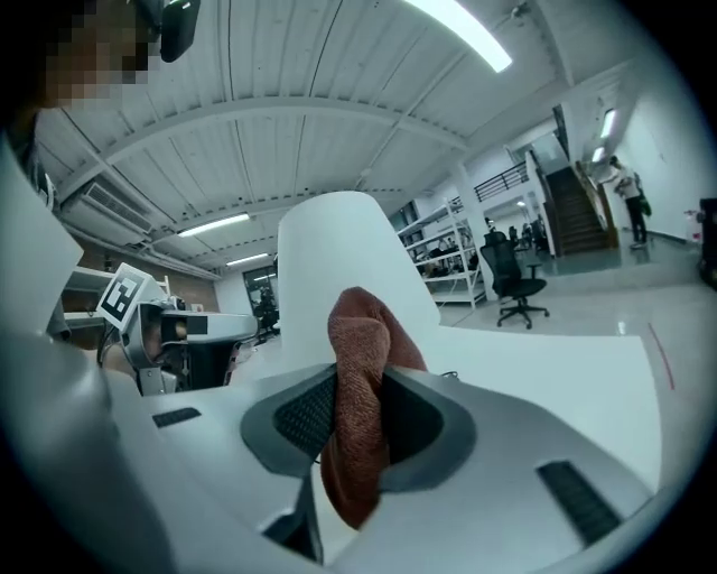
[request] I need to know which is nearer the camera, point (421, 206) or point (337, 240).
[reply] Point (337, 240)
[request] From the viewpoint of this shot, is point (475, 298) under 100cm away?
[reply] Nope
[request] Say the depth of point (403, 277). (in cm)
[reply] 16.5cm
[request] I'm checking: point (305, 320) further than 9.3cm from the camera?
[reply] Yep
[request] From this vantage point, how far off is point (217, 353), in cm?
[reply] 13.7cm
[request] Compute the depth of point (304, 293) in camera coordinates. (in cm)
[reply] 15.3cm
